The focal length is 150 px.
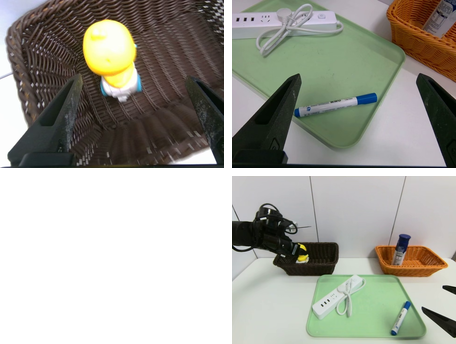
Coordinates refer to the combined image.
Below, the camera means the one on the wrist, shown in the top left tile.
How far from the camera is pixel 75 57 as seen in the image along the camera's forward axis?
0.252 metres

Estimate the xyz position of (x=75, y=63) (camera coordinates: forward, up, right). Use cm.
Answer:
(25.7, 3.3, -6.0)

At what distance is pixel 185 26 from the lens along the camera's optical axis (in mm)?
238

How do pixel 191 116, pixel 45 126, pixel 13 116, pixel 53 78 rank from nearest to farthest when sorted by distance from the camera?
1. pixel 45 126
2. pixel 191 116
3. pixel 53 78
4. pixel 13 116

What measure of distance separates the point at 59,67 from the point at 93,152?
12.5cm

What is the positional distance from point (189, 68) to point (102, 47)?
164 millimetres

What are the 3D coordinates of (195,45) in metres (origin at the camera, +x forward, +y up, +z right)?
(0.231, 0.062, 0.134)

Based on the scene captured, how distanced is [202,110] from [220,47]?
186 millimetres

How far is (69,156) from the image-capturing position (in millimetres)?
66

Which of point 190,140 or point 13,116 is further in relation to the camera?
point 13,116

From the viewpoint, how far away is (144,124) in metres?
0.202

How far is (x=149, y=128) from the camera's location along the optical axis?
18.6 cm

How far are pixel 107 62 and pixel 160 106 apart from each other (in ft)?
0.437

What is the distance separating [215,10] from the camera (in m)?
0.209

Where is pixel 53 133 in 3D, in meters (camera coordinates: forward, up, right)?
(0.075, -0.024, -0.028)

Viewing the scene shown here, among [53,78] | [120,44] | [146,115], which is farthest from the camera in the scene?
[146,115]

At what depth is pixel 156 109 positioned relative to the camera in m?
0.225

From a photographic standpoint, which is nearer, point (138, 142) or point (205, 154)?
point (138, 142)

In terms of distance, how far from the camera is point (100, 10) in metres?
0.188

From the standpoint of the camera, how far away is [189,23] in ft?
0.780

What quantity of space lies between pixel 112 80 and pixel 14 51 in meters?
0.111

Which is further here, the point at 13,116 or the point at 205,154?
the point at 13,116

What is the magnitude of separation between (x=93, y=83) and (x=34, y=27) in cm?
11.2
